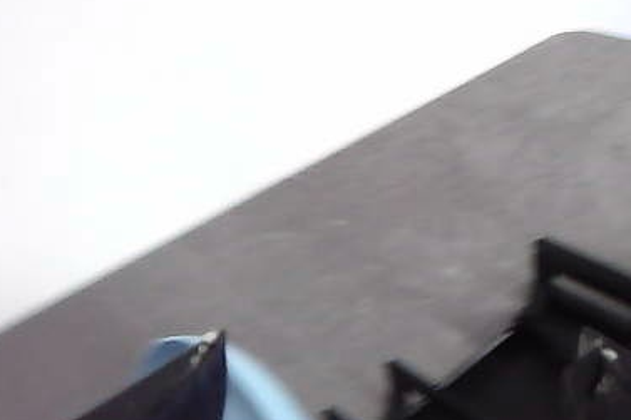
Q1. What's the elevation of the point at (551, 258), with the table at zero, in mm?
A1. It's 71 millimetres up.

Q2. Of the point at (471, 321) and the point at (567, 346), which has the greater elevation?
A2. It's the point at (567, 346).

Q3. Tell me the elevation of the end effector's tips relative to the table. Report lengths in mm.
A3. The drop is 347 millimetres.

